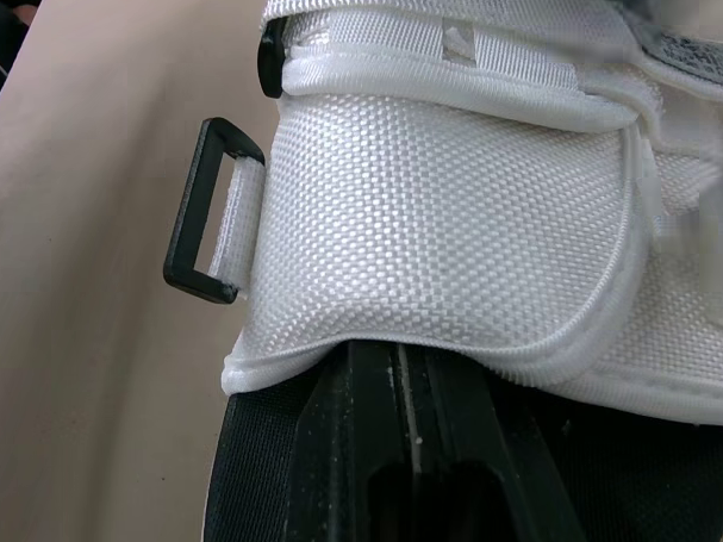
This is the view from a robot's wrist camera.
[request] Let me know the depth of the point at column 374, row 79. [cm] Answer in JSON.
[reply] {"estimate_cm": 6.9}
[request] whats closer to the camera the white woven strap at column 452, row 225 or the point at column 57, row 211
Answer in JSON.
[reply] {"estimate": "white woven strap at column 452, row 225"}
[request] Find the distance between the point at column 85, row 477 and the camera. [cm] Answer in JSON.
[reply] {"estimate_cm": 12.1}
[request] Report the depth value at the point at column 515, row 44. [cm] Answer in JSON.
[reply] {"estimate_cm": 8.3}
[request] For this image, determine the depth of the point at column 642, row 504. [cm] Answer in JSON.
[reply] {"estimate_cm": 7.8}
